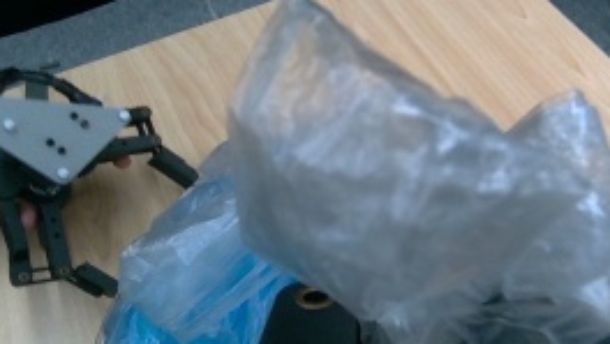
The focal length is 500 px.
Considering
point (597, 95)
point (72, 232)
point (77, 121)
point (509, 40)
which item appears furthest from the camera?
point (509, 40)

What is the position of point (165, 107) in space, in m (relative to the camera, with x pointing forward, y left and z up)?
(0.495, 0.131, 0.061)

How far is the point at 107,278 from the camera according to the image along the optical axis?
13.68 inches

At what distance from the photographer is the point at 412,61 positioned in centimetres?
50.1

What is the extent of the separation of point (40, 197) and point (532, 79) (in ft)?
1.406

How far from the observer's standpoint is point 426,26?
52.7 centimetres

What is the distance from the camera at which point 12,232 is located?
327 millimetres

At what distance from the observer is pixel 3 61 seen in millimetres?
1448

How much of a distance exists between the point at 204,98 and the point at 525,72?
12.40 inches

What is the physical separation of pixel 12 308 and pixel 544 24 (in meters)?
0.553

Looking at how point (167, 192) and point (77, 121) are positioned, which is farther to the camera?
point (167, 192)

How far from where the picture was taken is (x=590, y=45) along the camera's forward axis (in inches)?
19.47

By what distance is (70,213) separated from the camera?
437 millimetres

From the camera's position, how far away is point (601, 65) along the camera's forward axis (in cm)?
47.8

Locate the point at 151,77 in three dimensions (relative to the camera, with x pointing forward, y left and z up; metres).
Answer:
(0.517, 0.151, 0.093)

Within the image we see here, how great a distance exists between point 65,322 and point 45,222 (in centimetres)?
9.0

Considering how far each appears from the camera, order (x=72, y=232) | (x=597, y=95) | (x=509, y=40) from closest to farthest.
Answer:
1. (x=72, y=232)
2. (x=597, y=95)
3. (x=509, y=40)

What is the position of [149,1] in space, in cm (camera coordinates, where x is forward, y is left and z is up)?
(153.7, 45.2, 50.0)

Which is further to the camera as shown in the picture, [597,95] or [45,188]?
[597,95]

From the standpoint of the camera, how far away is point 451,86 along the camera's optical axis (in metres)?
0.479

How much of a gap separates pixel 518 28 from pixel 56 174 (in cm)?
45.0

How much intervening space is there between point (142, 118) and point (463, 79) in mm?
295

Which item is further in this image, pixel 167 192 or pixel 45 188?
pixel 167 192
